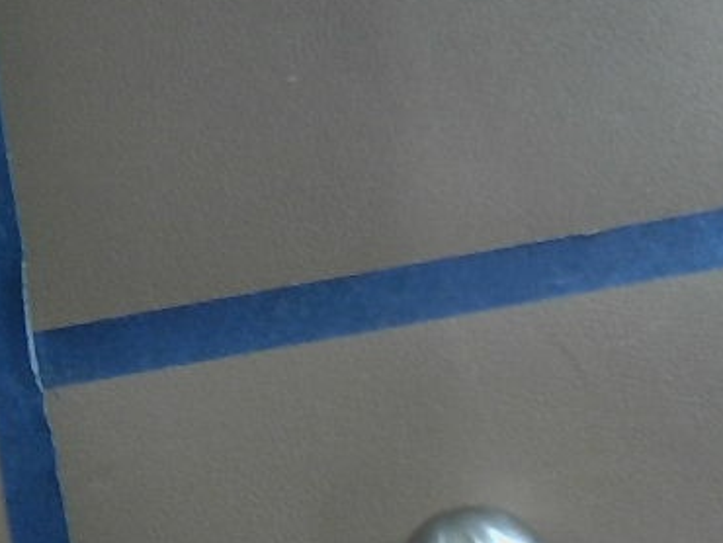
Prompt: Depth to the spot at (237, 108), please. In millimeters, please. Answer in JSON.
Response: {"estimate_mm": 160}

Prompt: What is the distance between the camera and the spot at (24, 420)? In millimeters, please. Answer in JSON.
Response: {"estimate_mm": 158}

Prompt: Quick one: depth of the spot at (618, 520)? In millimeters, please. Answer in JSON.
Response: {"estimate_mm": 144}

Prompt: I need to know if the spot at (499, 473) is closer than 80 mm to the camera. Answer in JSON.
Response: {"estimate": false}

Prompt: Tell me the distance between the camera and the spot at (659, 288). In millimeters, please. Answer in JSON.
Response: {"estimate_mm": 147}

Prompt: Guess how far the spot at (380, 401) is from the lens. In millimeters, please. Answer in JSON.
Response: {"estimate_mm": 151}

